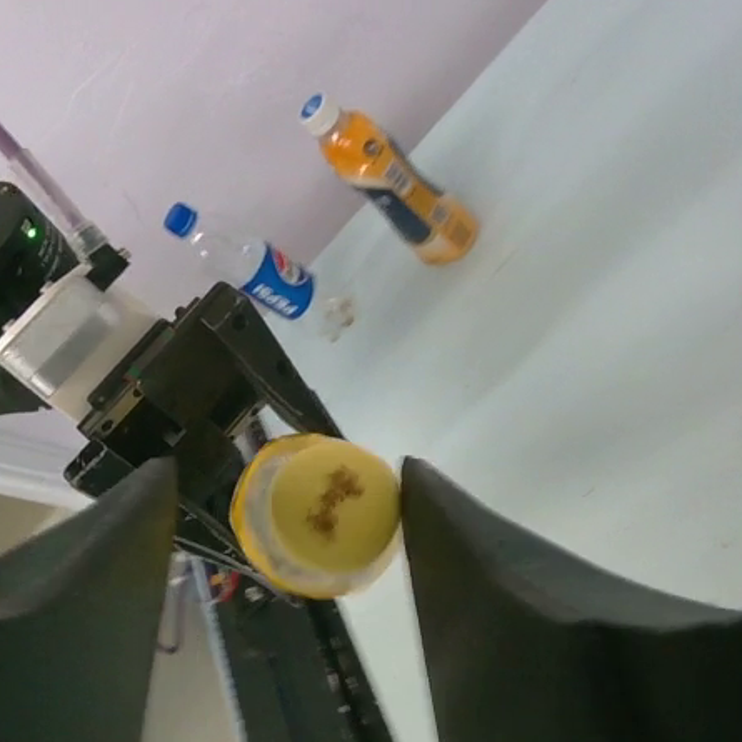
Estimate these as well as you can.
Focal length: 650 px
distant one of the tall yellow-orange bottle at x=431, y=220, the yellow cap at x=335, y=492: the tall yellow-orange bottle
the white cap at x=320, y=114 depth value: 53.8 cm
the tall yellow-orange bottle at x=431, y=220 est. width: 4.8 cm
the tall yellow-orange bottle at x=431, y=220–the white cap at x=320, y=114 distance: 15.0 cm
